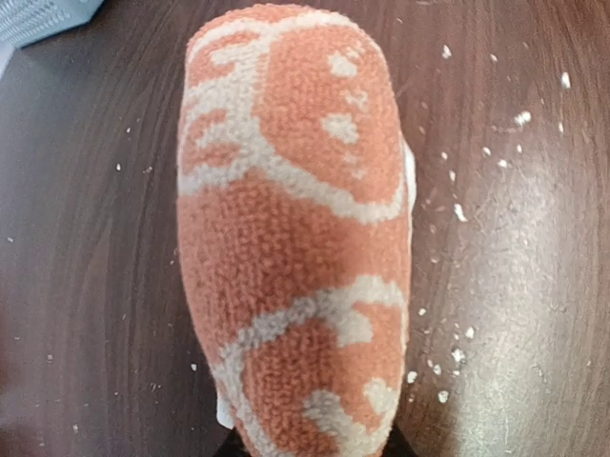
farther from camera (point 80,14 vs the rolled orange towel at 295,248) ... point 80,14
point 383,82 distance to camera (millimetres) ... 68
camera depth of point 512,298 (millimetres) ... 91
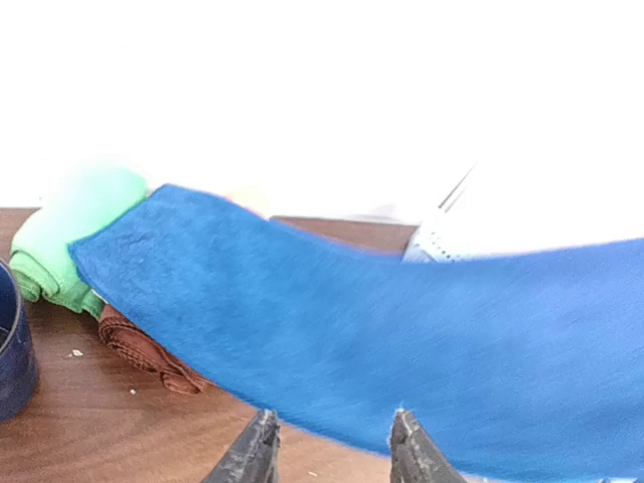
farther from camera (point 105,104 vs the rolled green towel at 75,236) ... point 105,104
the dark maroon towel at 142,347 distance to camera (millimetres) ... 211
camera depth of point 273,104 (millimetres) ... 387
